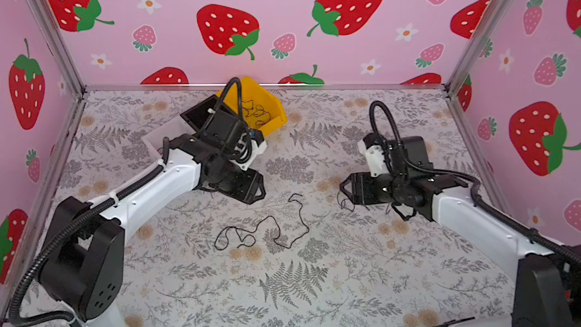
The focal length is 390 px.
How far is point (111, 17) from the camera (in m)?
1.09
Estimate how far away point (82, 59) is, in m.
1.19
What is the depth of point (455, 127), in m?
1.14
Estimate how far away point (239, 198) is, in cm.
76.7
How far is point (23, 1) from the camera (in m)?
0.99
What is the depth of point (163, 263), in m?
0.89
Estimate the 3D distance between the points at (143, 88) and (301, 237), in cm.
68.4
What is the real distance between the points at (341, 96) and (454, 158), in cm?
35.9
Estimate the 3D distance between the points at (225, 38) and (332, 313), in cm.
75.7
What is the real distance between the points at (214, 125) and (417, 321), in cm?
58.5
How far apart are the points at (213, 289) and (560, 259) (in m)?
0.62
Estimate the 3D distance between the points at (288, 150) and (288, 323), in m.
0.44
